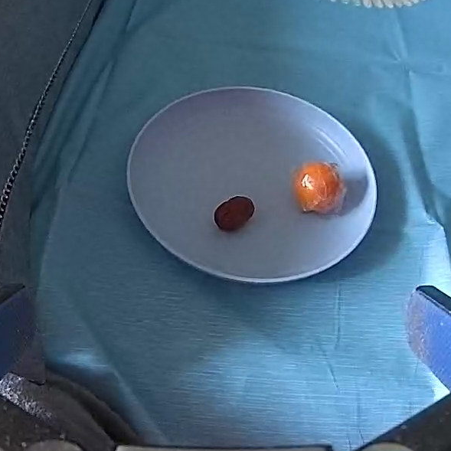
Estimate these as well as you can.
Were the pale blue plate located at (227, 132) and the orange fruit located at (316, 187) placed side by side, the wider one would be the pale blue plate.
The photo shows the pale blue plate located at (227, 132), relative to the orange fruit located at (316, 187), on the left.
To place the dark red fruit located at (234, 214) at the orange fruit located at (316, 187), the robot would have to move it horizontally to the right in the image.
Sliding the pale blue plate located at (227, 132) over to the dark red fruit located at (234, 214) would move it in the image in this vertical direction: down.
